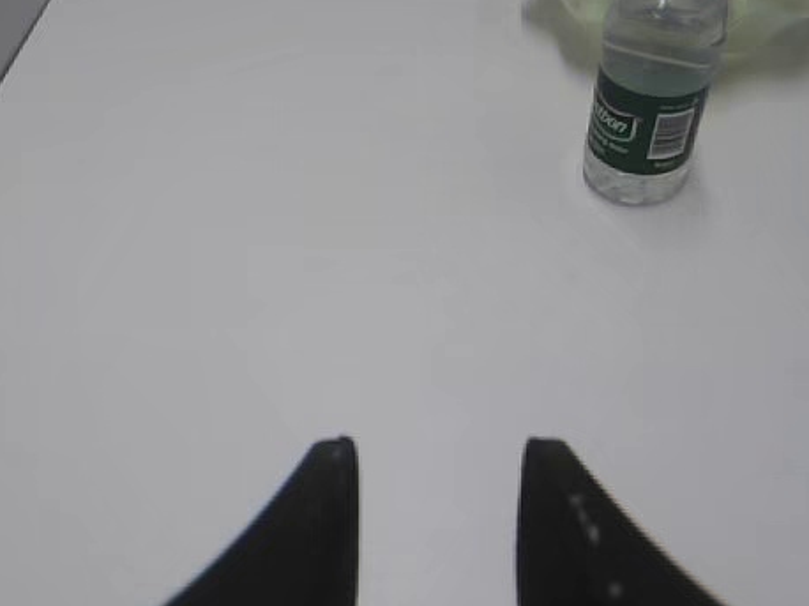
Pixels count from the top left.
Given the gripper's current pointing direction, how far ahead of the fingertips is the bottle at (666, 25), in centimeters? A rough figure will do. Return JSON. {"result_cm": 32}
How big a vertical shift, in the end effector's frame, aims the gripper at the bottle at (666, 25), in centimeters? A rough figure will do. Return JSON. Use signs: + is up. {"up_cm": 4}
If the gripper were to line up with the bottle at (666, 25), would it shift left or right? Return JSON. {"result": "right"}
